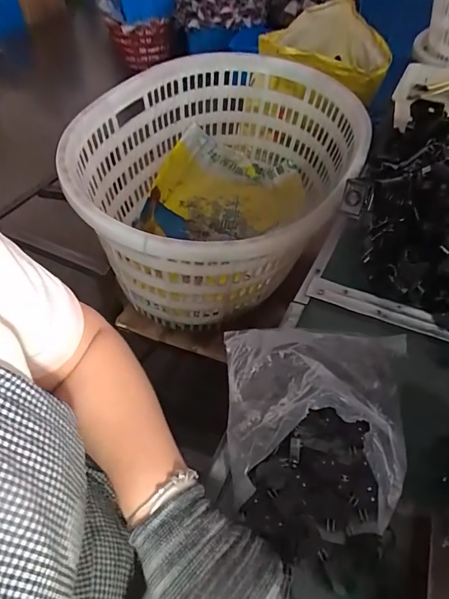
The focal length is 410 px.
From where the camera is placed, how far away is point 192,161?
42.58 inches

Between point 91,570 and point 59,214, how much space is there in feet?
3.35

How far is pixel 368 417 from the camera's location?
34.6cm

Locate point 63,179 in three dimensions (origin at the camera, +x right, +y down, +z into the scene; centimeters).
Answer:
(-24.5, -18.3, 62.7)

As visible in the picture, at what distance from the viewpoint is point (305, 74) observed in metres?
0.98

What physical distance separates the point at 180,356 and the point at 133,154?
18.39 inches

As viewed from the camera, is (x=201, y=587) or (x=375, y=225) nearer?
(x=201, y=587)

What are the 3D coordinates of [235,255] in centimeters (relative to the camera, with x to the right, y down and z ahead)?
(1.5, -6.1, 56.7)

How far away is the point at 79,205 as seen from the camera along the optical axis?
596 mm

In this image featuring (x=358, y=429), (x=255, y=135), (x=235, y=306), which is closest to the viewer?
(x=358, y=429)

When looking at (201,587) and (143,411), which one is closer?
(201,587)

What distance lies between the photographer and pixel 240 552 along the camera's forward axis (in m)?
0.27

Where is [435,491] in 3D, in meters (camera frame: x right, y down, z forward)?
(0.193, 0.176, 0.379)

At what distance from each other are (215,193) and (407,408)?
2.661 ft

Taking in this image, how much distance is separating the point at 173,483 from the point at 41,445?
0.10m

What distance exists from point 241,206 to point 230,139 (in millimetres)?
177

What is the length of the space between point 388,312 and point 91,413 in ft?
1.18

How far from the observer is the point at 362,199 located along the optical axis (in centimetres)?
58.2

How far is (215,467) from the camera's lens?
0.40 metres

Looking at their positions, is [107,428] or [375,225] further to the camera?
[375,225]

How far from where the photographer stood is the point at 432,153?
0.59m

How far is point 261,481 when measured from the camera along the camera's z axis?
0.37m

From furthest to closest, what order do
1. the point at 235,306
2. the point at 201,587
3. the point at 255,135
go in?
the point at 255,135
the point at 235,306
the point at 201,587
